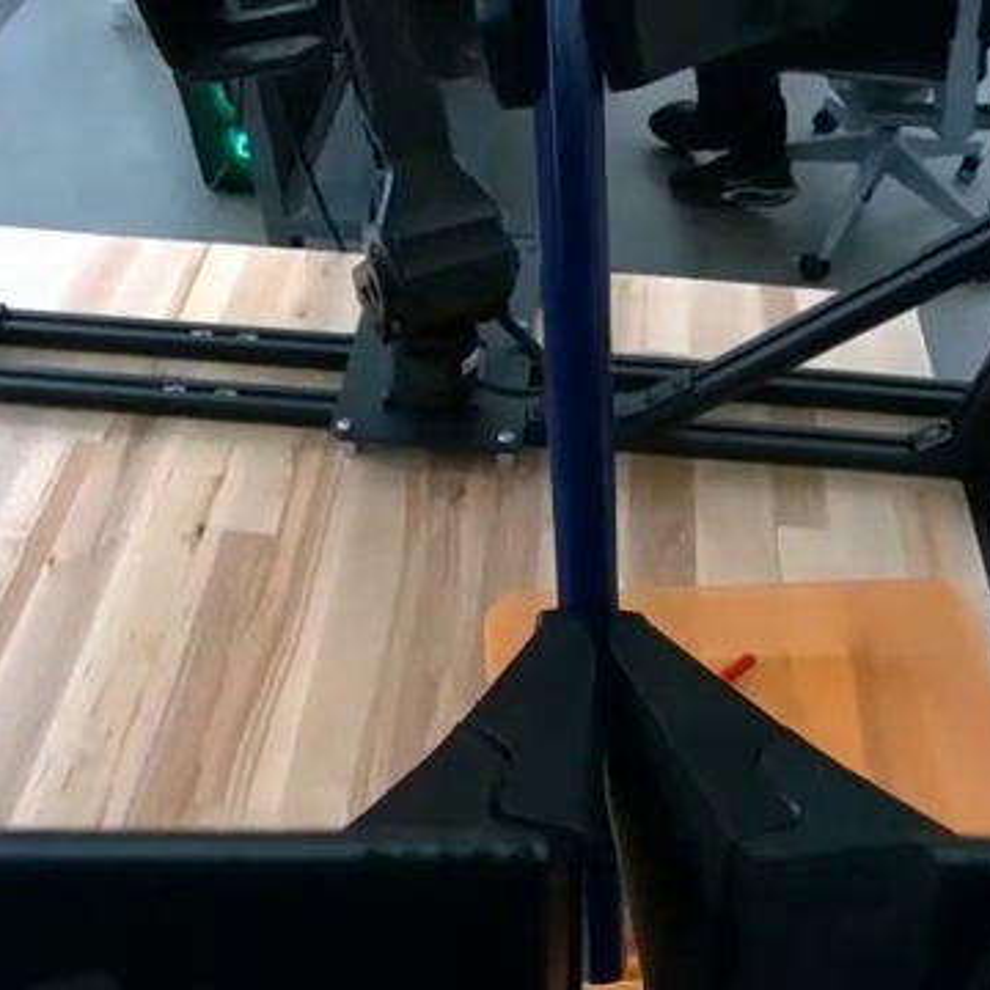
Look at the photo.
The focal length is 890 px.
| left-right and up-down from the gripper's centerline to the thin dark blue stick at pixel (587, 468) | 0.3 cm left; 2.4 cm up |
